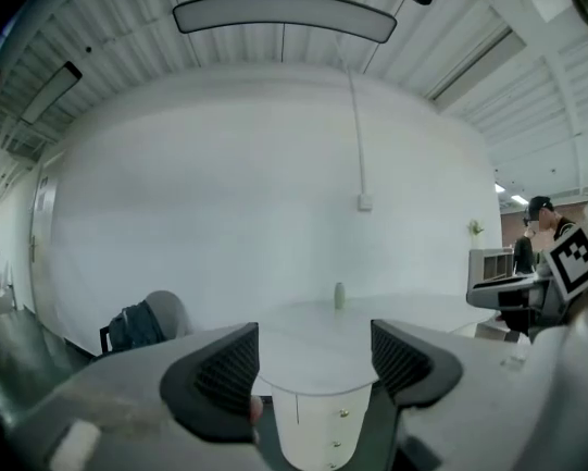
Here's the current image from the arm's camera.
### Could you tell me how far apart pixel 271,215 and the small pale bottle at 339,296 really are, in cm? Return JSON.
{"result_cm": 56.3}

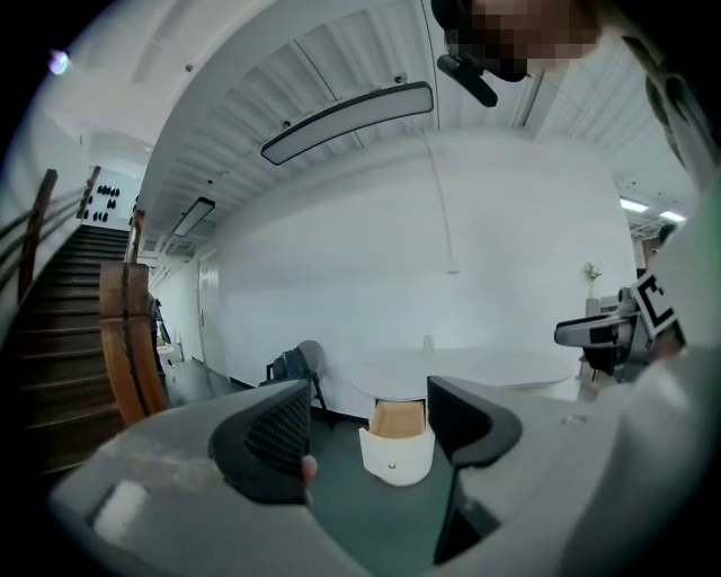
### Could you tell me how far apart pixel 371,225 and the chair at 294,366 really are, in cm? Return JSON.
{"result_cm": 136.6}

